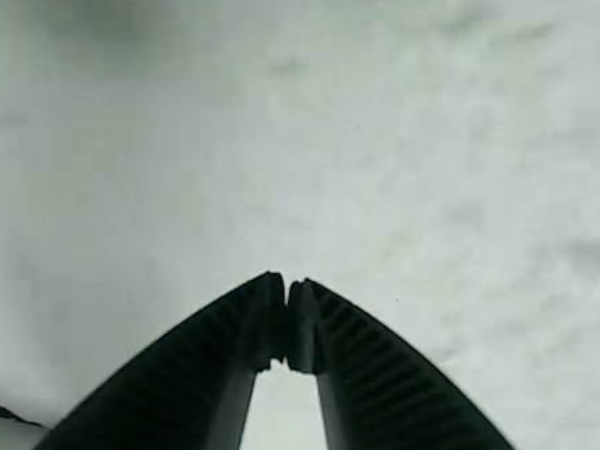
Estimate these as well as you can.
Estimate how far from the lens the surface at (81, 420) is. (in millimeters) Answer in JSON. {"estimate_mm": 91}
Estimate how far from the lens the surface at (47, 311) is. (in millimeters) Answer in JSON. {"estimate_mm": 220}
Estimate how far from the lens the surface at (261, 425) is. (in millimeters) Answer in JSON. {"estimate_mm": 243}
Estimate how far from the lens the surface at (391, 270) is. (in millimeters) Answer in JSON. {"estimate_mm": 193}
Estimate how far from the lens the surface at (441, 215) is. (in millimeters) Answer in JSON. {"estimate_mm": 179}
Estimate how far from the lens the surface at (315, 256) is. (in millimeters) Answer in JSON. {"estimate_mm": 193}
